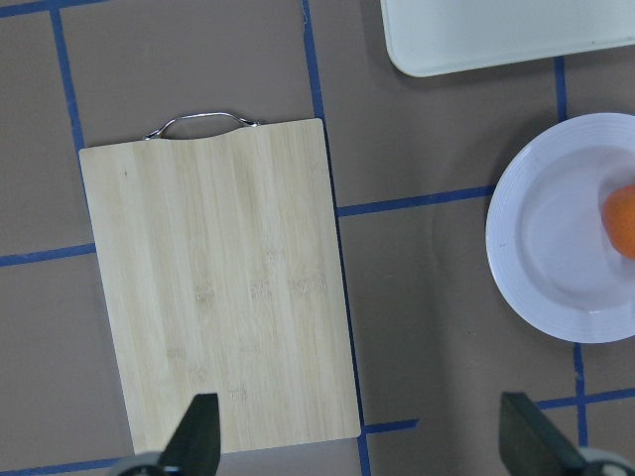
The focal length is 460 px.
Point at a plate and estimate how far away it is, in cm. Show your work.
Location: (559, 272)
Opposite edges: (560, 123), (560, 337)
Size in pixels = 337 - 123 = 214 px
True size ≈ 20.8 cm
Distance = focal length · true size / size in pixels = 460 · 20.8 / 214 = 44.7 cm
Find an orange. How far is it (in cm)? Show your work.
Location: (618, 210)
Opposite edges: (618, 189), (618, 250)
Size in pixels = 250 - 189 = 61 px
True size ≈ 5.8 cm
Distance = focal length · true size / size in pixels = 460 · 5.8 / 61 = 43.7 cm
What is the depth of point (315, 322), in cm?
48.1
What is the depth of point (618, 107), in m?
0.457
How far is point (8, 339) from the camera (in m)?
0.490
